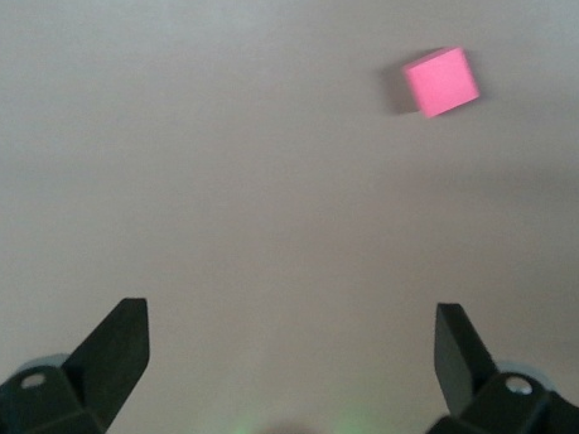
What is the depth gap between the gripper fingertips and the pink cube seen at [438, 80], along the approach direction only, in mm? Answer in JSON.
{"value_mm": 383}
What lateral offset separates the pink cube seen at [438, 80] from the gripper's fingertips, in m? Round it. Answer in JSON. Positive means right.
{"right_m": 0.14}
